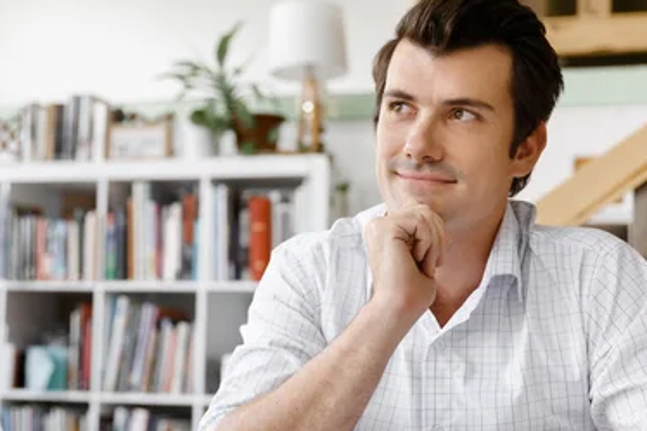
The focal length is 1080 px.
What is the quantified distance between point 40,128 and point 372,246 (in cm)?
291

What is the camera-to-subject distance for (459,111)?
5.10 ft

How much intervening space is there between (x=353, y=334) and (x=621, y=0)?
2369 millimetres

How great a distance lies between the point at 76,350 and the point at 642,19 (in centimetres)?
221

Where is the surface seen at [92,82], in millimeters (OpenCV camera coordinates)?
(-1129, -652, 5239)

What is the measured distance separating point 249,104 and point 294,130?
1.21 feet

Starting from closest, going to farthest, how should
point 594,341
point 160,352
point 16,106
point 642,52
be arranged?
point 594,341, point 642,52, point 160,352, point 16,106

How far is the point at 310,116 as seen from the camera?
378 centimetres

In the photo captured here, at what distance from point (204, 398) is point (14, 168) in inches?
44.5

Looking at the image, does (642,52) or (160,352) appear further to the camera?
(160,352)

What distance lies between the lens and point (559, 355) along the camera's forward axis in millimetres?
1434

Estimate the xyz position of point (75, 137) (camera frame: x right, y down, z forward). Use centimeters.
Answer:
(-93, -29, 400)

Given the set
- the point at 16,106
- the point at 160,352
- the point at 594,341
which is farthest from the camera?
the point at 16,106

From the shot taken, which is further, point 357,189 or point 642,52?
point 357,189

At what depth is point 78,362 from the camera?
386 cm

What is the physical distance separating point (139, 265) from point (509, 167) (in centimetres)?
241

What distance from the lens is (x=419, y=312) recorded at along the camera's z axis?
4.24ft

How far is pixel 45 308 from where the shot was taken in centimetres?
419

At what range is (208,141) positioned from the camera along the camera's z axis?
3863mm

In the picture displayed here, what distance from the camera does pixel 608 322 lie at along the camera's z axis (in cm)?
143

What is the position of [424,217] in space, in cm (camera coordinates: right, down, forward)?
(13, 0, 138)

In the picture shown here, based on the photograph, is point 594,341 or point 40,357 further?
point 40,357

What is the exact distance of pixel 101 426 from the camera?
12.5 feet
